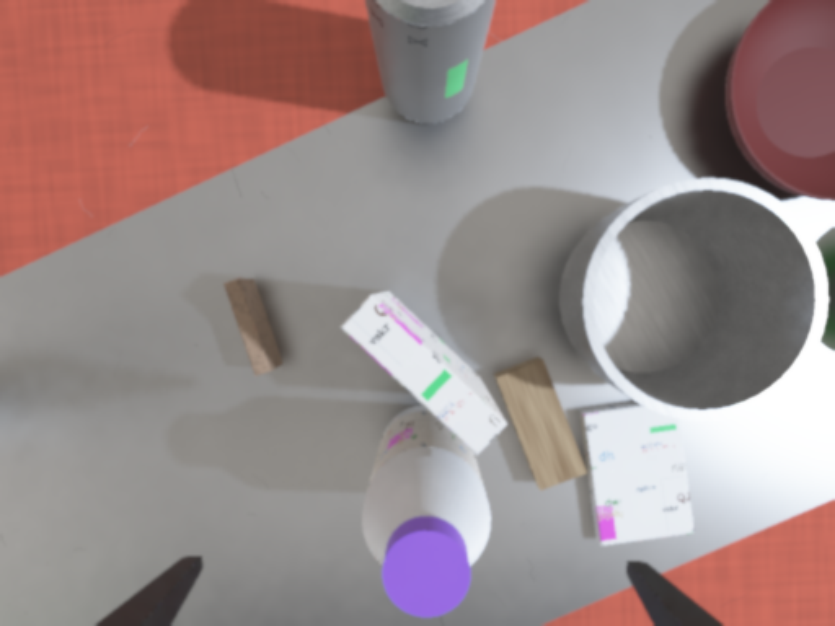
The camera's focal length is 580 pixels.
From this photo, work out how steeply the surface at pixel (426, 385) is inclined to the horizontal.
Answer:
0 degrees
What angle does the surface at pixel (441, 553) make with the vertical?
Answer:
90 degrees
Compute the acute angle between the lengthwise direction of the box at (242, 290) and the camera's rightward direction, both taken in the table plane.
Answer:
72 degrees
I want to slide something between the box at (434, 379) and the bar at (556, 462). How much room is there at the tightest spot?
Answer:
0.008 meters
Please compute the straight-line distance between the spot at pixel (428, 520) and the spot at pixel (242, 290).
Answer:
0.168 meters
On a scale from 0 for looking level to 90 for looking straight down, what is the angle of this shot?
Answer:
87 degrees
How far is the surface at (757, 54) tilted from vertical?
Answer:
60 degrees
